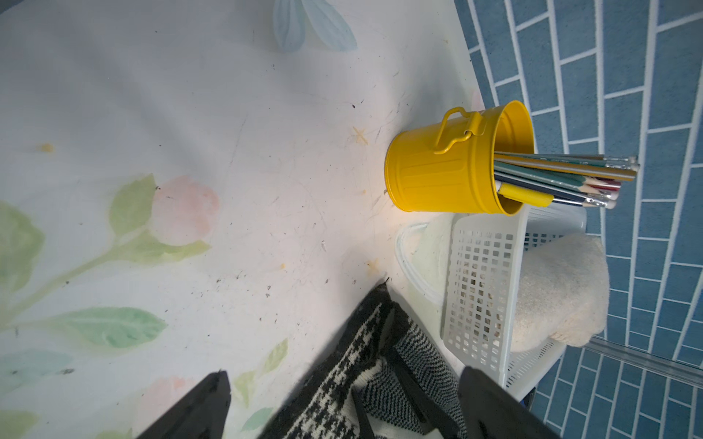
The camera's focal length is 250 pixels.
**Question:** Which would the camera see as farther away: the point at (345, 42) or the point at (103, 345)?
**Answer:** The farther one is the point at (345, 42).

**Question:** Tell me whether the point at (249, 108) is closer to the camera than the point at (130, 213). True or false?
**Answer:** false

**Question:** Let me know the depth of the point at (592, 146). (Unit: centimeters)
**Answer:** It's roughly 37.7 cm from the lens.

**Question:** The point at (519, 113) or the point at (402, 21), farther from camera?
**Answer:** I'd go with the point at (402, 21).

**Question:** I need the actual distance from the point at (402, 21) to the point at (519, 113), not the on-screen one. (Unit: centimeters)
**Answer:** Close to 16.5 cm.

